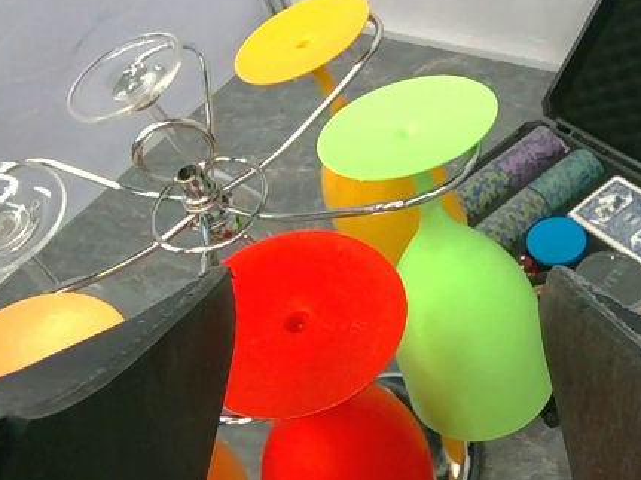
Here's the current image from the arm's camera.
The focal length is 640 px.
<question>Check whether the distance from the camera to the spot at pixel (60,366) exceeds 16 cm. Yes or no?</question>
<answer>No.</answer>
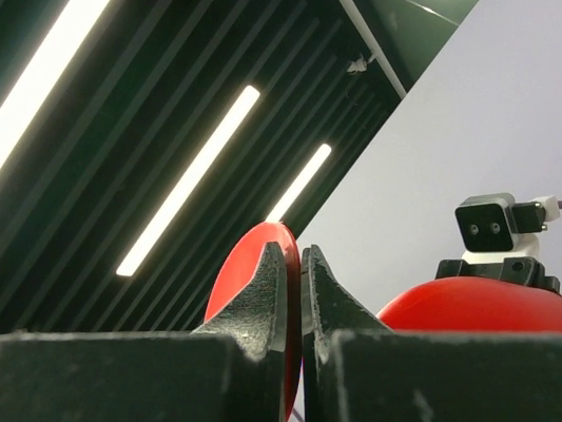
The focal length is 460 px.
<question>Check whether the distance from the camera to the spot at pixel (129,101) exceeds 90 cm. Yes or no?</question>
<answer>Yes.</answer>
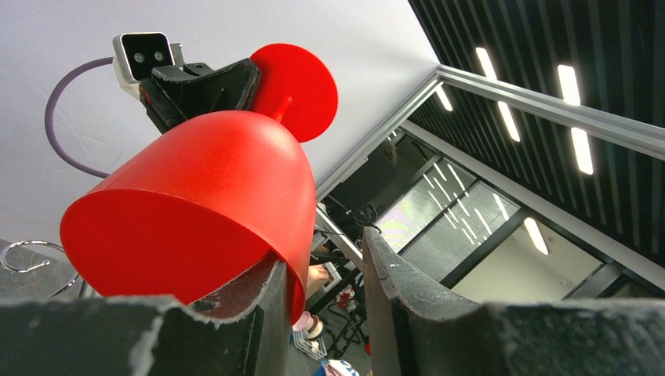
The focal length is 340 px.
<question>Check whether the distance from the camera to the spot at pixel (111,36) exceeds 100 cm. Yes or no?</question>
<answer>No.</answer>
